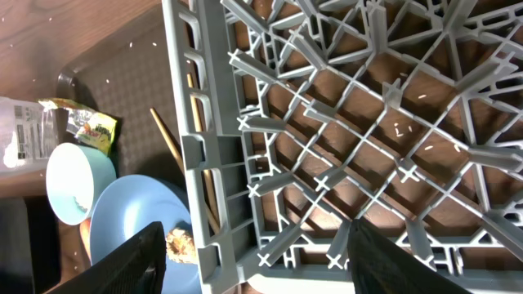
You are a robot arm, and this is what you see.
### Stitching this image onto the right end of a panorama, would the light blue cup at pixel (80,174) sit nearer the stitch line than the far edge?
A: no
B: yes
B

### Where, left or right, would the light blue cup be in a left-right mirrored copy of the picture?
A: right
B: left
A

